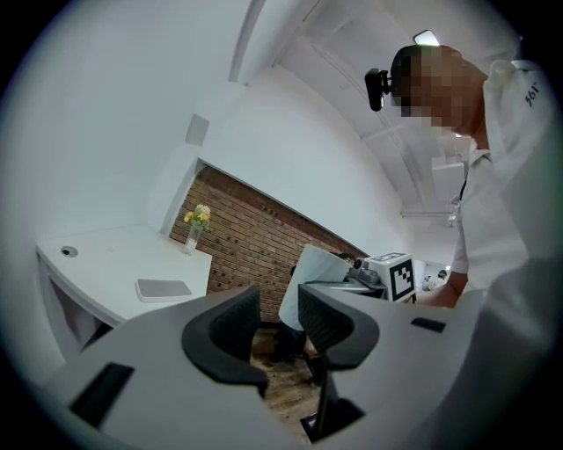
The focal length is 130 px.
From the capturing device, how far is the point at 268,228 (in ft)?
4.351

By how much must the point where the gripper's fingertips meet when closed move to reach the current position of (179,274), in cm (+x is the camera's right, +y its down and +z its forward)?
(-44.7, 16.4, 37.0)

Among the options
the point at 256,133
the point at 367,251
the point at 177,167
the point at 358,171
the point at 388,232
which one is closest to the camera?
the point at 177,167

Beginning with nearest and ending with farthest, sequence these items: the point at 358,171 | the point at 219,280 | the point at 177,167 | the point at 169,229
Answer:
the point at 177,167 → the point at 169,229 → the point at 219,280 → the point at 358,171

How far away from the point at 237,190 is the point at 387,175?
2680 mm

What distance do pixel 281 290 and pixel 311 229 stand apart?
79.5cm

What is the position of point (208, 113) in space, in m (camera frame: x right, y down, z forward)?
(-0.496, -0.775, 0.694)

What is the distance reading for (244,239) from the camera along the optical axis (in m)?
1.232

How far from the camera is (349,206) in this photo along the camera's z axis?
160.0cm

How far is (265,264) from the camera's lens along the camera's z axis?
1.339m

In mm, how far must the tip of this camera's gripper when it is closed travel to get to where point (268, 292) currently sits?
1453

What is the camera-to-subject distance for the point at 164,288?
32.3cm

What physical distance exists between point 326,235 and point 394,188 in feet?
6.829

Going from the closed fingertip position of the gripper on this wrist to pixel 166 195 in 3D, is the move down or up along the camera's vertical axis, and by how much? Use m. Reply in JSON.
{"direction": "up", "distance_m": 0.266}

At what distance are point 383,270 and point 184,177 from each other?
3.811 ft

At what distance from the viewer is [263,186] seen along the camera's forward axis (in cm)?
112.7

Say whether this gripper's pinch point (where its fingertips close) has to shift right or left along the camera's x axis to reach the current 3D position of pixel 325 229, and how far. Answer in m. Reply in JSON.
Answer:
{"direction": "right", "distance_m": 0.526}

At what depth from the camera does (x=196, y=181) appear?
3.330ft

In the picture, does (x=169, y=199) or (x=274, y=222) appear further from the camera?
(x=274, y=222)

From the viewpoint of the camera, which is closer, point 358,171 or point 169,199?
point 169,199

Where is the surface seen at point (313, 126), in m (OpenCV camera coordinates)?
(0.380, -1.137, 1.291)

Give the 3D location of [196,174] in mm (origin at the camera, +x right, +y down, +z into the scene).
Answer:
(-729, -442, 1003)

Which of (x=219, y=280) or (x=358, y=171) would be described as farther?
(x=358, y=171)

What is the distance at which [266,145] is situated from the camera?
1.099 meters

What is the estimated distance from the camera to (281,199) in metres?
1.206

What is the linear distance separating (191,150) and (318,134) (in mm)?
1307

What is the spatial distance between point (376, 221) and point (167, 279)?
2544 mm
